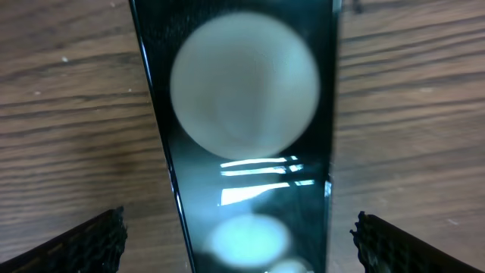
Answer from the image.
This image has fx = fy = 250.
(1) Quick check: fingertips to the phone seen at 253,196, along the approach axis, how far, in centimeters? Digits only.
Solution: 1.9
